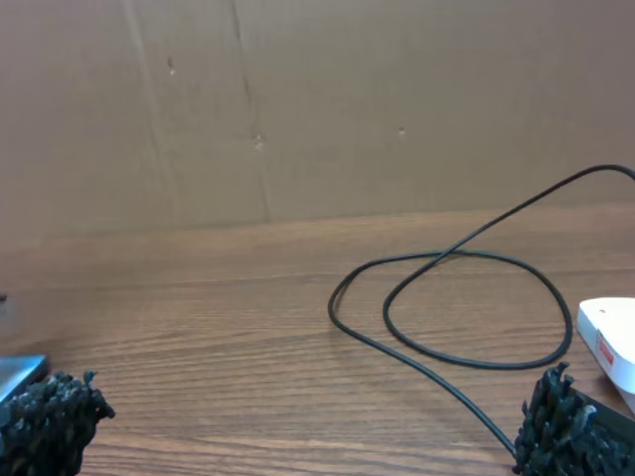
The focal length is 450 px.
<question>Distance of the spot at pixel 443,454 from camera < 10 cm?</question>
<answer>no</answer>
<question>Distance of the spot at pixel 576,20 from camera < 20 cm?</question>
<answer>no</answer>
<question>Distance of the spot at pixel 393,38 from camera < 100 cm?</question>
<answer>yes</answer>
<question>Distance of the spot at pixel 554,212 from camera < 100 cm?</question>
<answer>yes</answer>
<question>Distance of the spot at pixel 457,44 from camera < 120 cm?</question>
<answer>yes</answer>
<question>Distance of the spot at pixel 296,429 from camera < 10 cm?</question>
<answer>no</answer>
